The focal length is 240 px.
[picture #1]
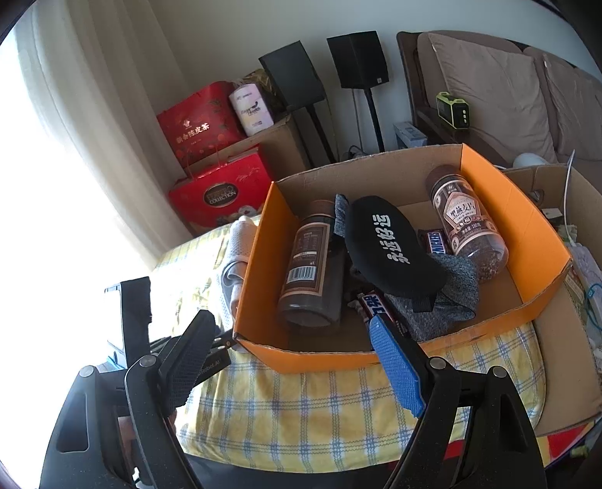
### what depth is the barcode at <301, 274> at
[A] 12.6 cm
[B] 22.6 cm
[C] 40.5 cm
B

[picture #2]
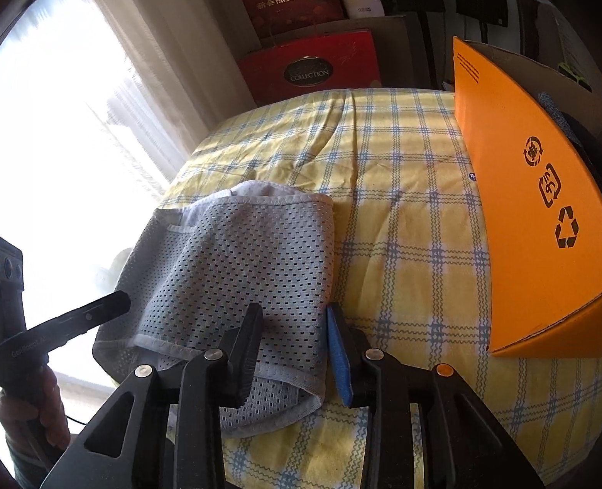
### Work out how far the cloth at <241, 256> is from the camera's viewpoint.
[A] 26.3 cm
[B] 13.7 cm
B

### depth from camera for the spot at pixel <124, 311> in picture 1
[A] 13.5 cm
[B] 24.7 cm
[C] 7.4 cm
A

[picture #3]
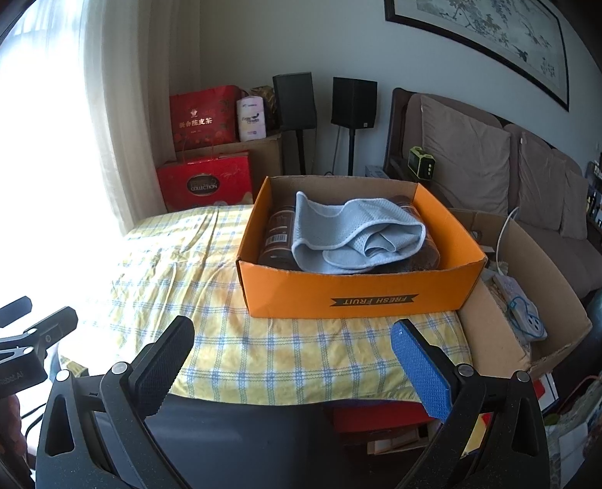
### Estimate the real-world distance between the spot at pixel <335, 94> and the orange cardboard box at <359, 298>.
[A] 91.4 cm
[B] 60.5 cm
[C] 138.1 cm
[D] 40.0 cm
A

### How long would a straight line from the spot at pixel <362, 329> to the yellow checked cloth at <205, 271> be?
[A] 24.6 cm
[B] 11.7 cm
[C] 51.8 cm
A

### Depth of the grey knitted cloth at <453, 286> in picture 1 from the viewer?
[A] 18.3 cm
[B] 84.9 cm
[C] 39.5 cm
A

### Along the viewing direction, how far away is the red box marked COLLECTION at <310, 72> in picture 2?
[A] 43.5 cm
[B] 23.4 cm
A

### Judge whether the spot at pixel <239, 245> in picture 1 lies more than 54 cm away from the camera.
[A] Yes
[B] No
B

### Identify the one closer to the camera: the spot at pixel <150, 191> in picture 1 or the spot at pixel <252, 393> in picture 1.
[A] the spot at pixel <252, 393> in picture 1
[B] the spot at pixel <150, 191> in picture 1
A

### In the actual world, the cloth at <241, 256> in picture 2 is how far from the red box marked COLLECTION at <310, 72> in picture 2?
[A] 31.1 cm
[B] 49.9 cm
B

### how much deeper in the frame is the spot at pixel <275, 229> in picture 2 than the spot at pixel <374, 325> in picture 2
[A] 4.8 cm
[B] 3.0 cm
B

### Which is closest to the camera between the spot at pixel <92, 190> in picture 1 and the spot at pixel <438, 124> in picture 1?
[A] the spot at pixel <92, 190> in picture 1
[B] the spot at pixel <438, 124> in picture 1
A

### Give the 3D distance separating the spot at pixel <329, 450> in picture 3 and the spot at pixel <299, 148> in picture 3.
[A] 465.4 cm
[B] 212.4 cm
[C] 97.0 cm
C

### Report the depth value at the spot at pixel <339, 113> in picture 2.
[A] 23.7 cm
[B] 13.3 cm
A

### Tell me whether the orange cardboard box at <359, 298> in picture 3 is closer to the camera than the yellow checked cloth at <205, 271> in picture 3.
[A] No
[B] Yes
B

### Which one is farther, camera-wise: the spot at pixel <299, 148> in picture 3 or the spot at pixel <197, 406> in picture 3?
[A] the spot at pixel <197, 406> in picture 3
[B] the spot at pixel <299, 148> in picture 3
B

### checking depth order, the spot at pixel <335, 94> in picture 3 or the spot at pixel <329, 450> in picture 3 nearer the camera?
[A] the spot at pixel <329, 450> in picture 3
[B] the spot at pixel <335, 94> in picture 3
A

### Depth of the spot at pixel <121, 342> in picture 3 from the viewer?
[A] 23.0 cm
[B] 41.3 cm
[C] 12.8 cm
A

